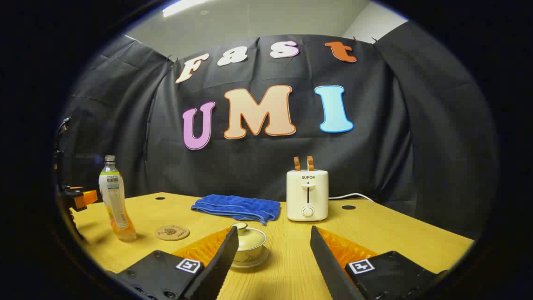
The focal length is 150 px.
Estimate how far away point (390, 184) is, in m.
0.592
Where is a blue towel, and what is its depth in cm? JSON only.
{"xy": [257, 210], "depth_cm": 48.8}
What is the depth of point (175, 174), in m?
0.833
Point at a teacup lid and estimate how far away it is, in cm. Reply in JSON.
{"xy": [251, 236], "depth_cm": 21.0}
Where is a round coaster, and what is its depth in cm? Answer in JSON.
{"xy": [170, 232], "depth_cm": 28.0}
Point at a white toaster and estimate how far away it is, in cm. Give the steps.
Position in the image: (307, 189)
Edge pixels: (286, 195), (328, 195)
Apparent size = 328 − 286 = 42 px
Physical size ≈ 12.5 cm
Distance from the camera = focal length × physical size / apparent size = 150 × 12.5 / 42 = 44.6 cm
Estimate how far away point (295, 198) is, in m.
0.433
